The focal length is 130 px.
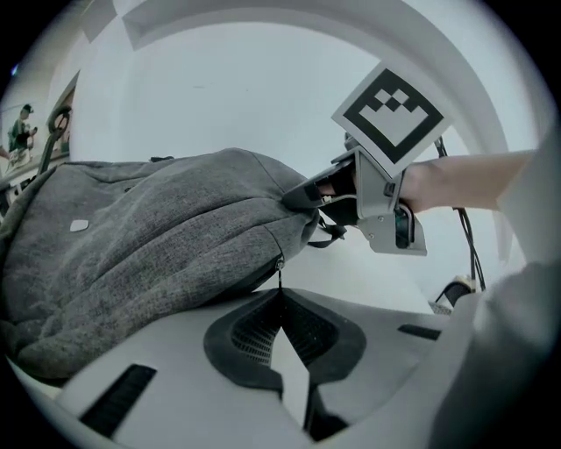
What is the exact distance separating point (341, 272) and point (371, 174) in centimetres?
22.2

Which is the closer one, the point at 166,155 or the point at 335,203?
the point at 335,203

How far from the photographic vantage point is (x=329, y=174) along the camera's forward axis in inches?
4.51

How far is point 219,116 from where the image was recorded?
0.319m

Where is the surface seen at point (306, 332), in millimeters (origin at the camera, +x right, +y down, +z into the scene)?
(18, 73, 73)

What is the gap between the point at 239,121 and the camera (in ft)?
1.068

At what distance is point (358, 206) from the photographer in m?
0.098

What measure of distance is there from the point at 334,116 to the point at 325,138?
314 mm

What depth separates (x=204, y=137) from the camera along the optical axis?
349mm

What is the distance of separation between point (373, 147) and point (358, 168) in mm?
19

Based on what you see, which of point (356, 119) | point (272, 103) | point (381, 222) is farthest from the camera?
point (272, 103)

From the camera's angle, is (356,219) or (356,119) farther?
(356,219)

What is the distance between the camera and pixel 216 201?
125 millimetres

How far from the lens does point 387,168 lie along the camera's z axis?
0.069 meters

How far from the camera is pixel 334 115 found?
3.05 inches

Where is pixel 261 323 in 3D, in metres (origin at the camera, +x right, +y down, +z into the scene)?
(-0.013, 0.068, 0.077)

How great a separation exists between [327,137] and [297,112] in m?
0.109

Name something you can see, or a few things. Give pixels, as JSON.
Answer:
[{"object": "backpack", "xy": [150, 236]}]
